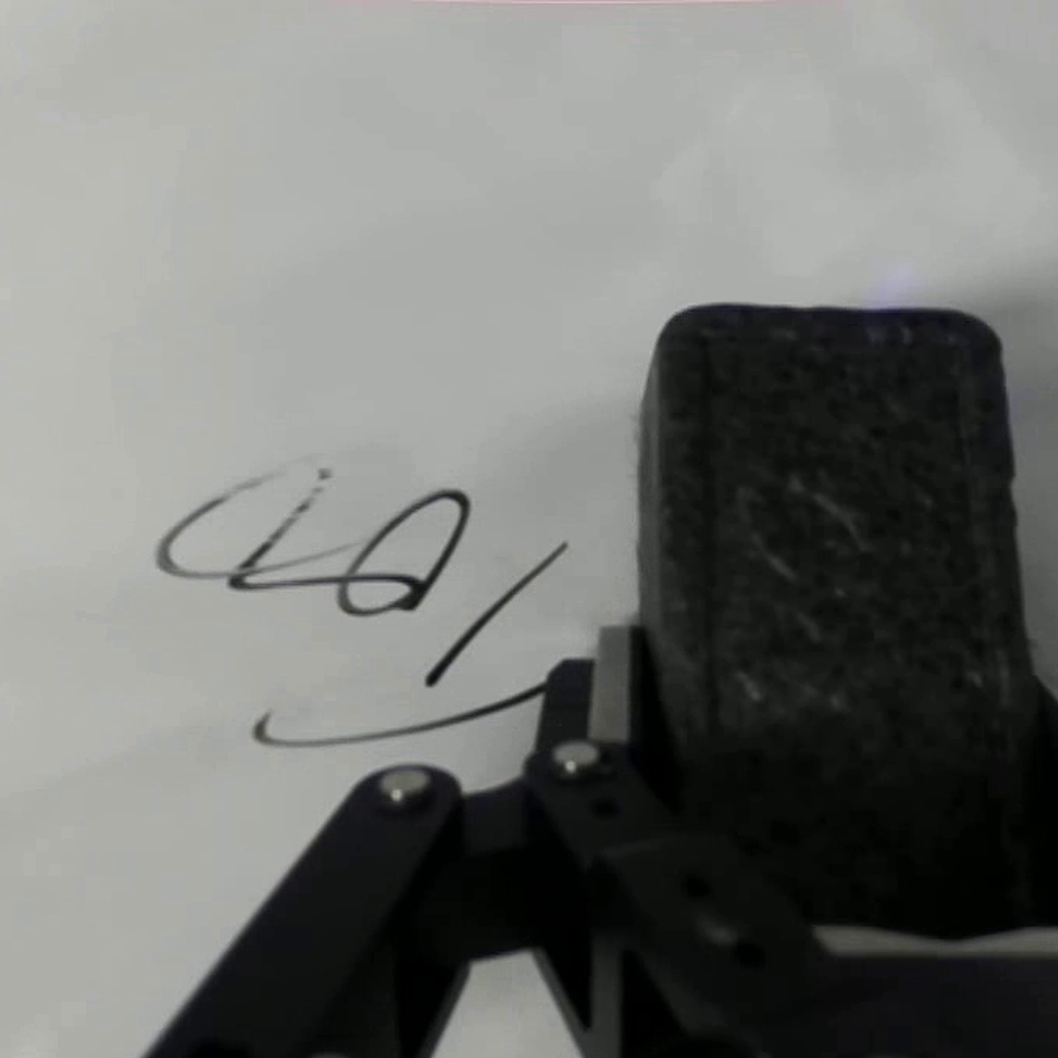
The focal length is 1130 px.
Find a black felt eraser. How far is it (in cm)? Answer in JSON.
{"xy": [831, 517], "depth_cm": 14.4}
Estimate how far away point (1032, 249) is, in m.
0.24
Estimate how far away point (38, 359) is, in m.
0.15
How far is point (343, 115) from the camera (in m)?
0.18
